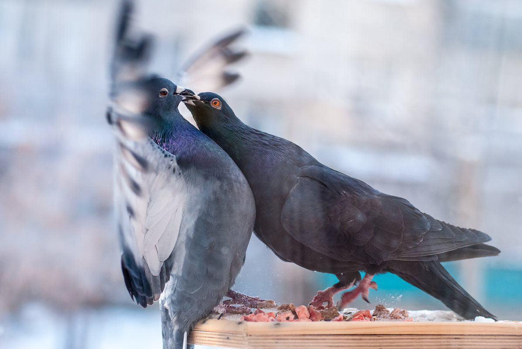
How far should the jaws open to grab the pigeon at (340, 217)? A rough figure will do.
It measures about 12 centimetres.
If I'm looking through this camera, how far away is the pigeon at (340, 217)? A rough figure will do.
Its depth is about 55 centimetres.
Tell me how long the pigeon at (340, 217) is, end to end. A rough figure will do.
It's 33 centimetres long.
